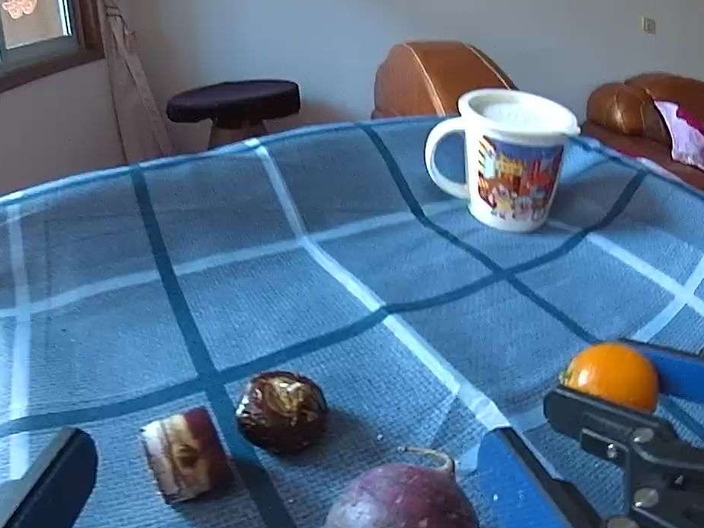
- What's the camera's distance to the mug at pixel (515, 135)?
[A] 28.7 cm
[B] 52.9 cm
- A
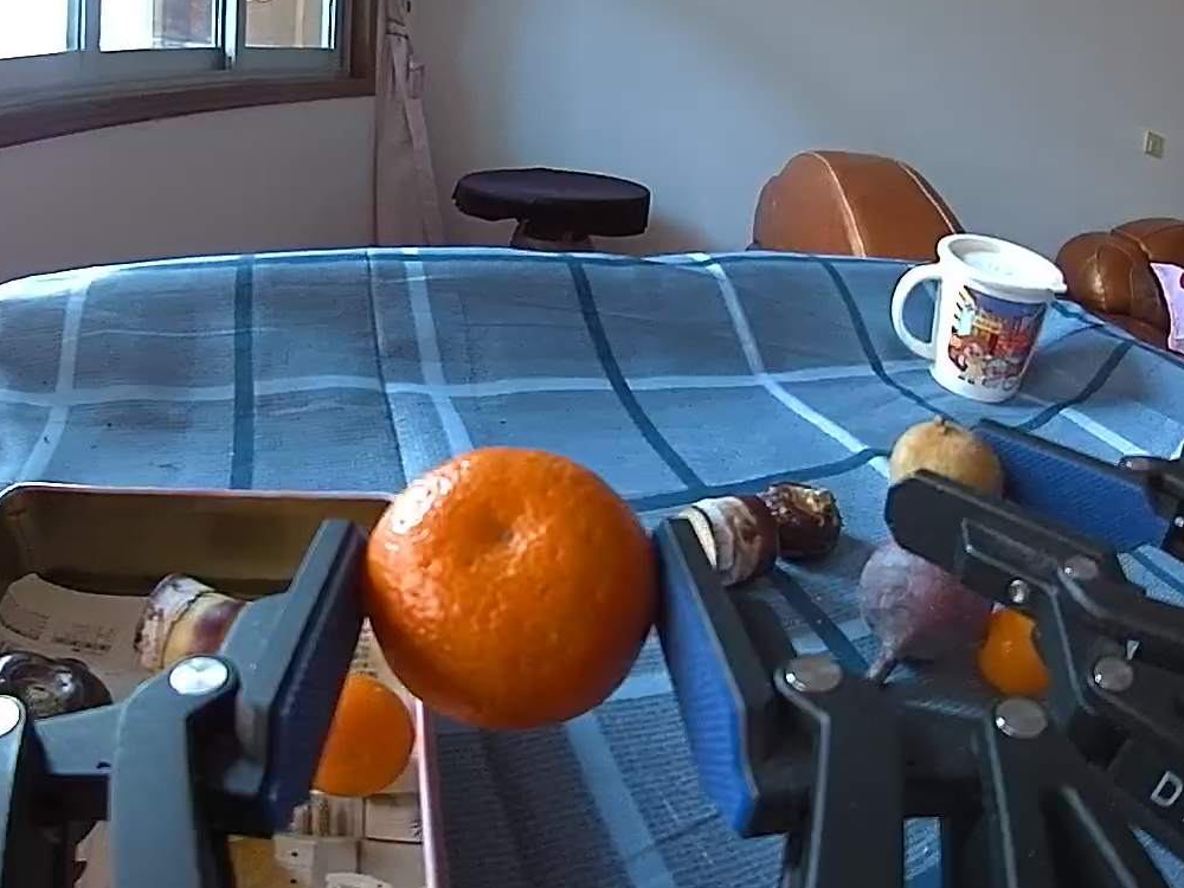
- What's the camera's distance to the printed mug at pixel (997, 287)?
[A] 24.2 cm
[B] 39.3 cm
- B
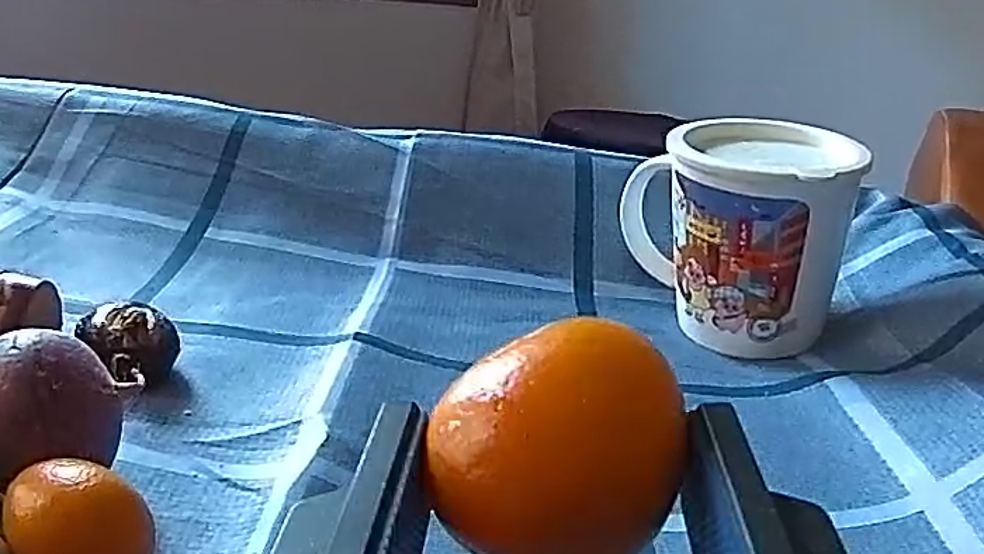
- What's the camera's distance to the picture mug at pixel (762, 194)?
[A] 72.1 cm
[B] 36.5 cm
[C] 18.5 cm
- B
